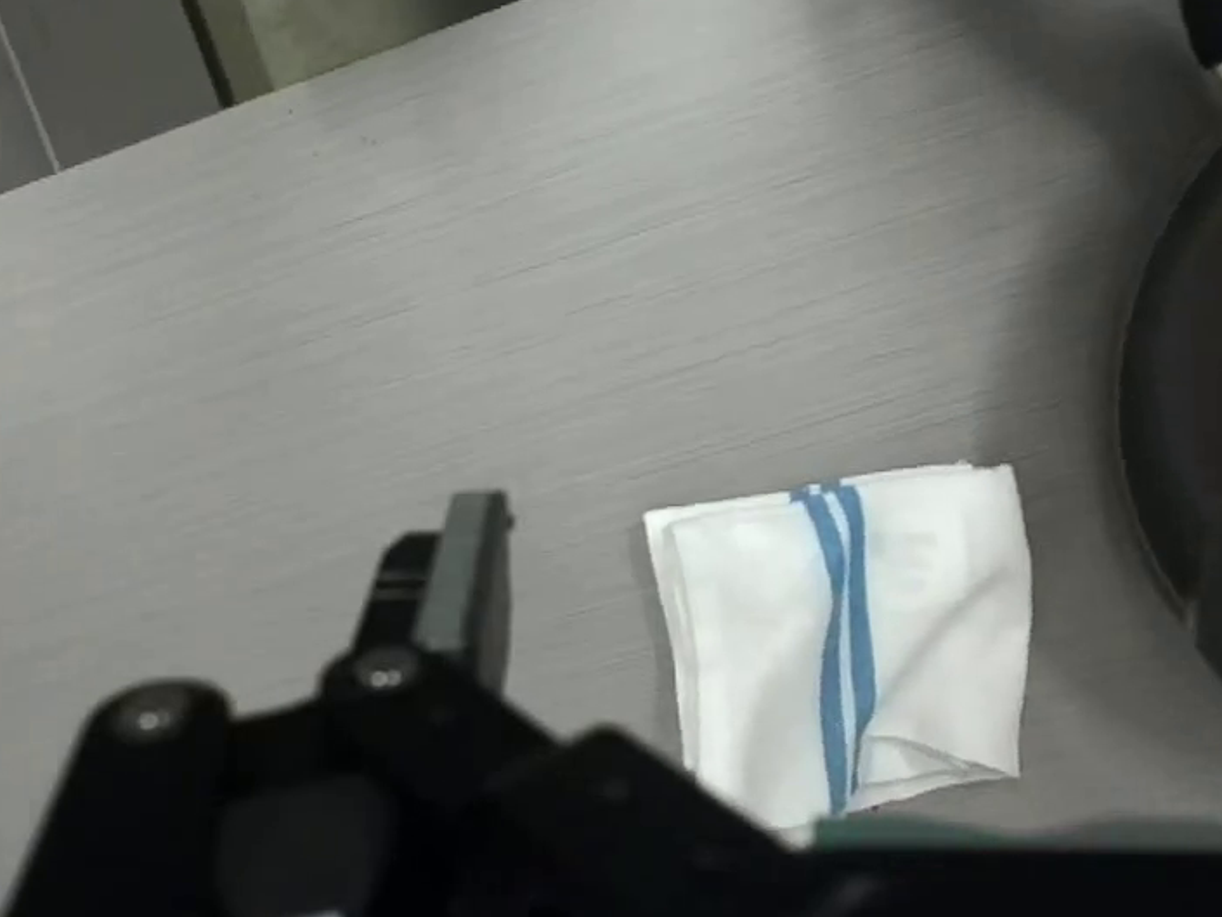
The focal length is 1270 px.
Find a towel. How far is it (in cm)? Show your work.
Pixel: (839, 585)
Edges: (675, 678), (1029, 619)
Apparent size = sqrt((1029 - 675)**2 + (678 - 619)**2) = 359 px
Physical size ~ 16.5 cm
Depth = focal length * physical size / apparent size = 1270 * 16.5 / 359 = 58.4 cm
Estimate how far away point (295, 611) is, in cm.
62.8
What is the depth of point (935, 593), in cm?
57.7
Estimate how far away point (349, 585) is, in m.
0.621
